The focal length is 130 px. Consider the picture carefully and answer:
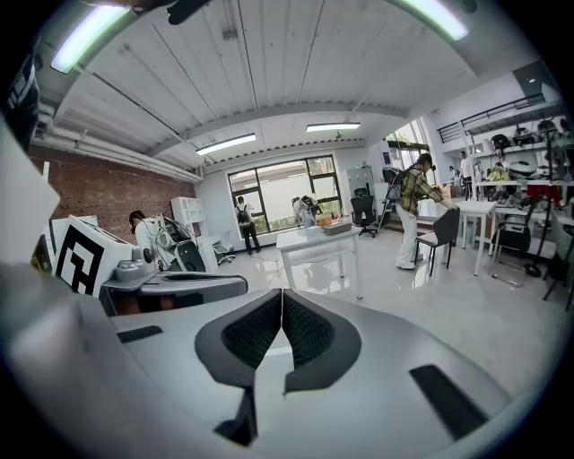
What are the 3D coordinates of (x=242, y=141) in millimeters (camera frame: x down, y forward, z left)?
(-1616, 2315, 795)

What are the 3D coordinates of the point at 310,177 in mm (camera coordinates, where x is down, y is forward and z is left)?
(-1611, 4374, -908)

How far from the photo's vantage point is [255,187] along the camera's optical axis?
431.2 centimetres

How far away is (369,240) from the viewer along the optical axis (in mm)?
2847

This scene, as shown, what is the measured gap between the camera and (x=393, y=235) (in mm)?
2747

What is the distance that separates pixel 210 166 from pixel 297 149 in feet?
9.16

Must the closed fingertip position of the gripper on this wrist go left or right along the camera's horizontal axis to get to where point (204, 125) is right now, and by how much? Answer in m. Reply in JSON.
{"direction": "left", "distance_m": 1.410}

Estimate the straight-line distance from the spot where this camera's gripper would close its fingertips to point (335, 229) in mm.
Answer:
1170

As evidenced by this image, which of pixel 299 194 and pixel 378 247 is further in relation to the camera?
pixel 299 194

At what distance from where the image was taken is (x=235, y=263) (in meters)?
3.35

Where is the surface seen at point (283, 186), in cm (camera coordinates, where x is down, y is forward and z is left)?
(-125.3, 437.6, -0.1)

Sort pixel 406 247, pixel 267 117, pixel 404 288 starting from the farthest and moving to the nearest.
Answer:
pixel 267 117 → pixel 406 247 → pixel 404 288

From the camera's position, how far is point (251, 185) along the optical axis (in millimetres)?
4292

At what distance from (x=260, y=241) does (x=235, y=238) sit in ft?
2.66

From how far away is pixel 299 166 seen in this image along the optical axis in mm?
4328

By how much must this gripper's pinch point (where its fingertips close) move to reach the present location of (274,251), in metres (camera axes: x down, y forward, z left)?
(0.684, 3.568, 0.240)

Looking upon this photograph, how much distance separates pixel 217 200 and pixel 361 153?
5172mm

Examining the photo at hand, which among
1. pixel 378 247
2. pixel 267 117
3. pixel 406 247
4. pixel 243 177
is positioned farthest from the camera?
pixel 243 177

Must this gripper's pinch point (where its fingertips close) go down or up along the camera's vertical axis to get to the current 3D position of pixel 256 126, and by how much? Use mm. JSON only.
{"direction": "up", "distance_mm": 2143}

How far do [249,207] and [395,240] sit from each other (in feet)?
12.81

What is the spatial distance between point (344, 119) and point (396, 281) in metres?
3.50

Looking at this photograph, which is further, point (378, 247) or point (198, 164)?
point (198, 164)

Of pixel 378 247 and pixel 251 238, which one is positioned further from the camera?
pixel 251 238

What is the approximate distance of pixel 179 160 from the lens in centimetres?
287.5

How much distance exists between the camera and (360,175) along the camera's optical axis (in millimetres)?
3704

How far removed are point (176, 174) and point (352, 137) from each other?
530.2 centimetres

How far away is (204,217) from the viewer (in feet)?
12.50
